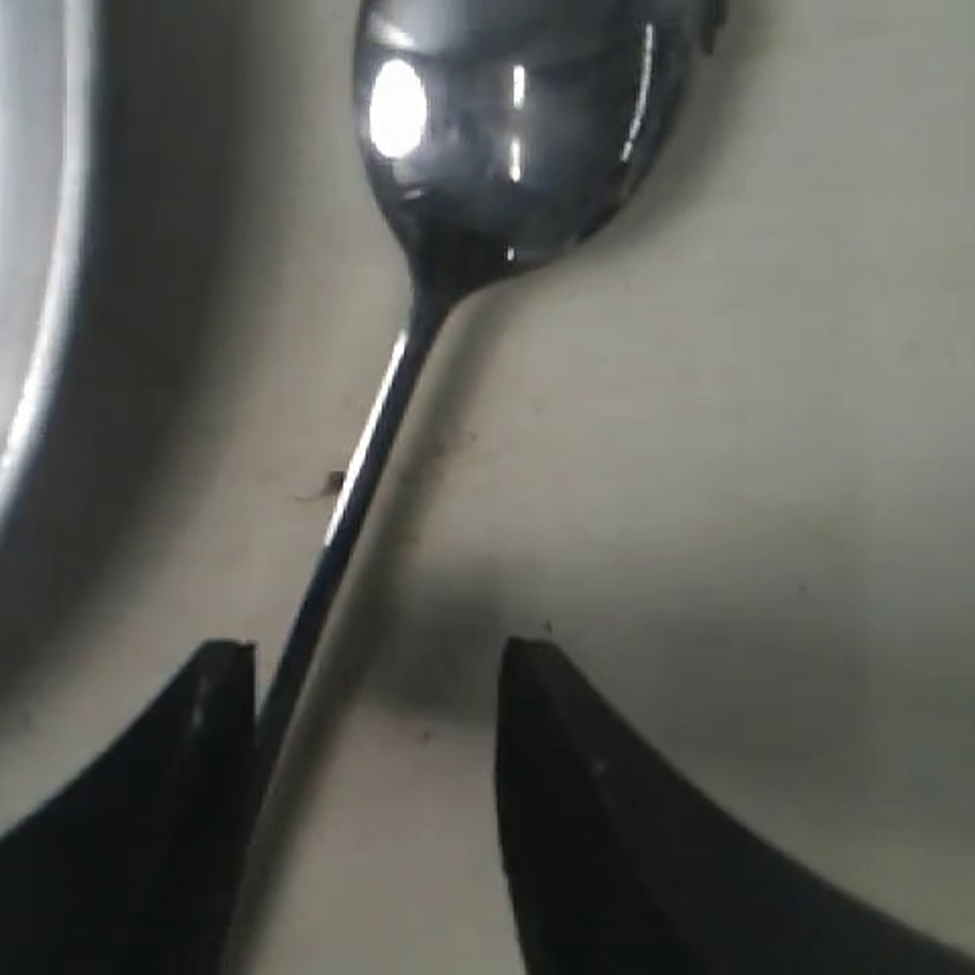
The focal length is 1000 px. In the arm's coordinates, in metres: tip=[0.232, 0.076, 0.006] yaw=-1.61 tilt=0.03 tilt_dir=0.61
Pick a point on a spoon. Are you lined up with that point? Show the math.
Spoon: at (429, 305)
Spot straight below the gripper: (382, 635)
Gap right in the picture ≈ 0.004 m
Gap up in the picture ≈ 0.046 m
Picture right, in the arm's axes = (cos(yaw), sin(yaw)) = (cos(-1.61), sin(-1.61)) = (-0.039, -0.999)
Picture up, in the arm's axes = (-sin(yaw), cos(yaw)) = (0.999, -0.039)
Move = gap right × picture right + gap up × picture up = 0.004 × (-0.039, -0.999) + 0.046 × (0.999, -0.039) = (0.046, -0.006) m
New position = tip + move = (0.232, 0.076) + (0.046, -0.006) = (0.278, 0.070) m
Length of the move = √(0.046² + (-0.006)²) = 0.046 m
Lined up (within 0.02 m)? 0.046 ≥ 0.02, so no
